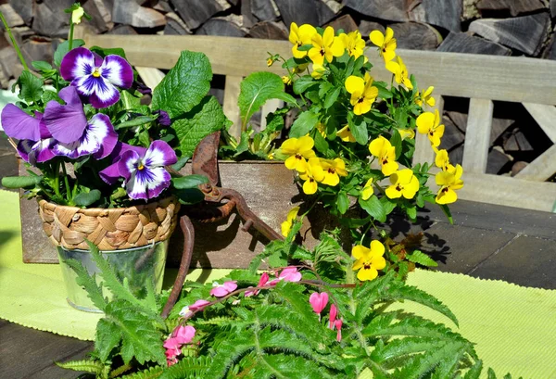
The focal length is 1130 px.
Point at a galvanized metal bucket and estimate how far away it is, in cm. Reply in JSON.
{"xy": [122, 266], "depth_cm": 112.7}
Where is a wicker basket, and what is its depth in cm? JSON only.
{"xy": [109, 225], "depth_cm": 110.0}
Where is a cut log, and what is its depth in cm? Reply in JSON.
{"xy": [515, 31], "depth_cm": 190.6}
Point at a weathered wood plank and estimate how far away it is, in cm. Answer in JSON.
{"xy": [477, 135], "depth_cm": 182.0}
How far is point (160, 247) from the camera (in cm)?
115.3
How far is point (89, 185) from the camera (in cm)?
113.3
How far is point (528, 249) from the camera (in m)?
1.348
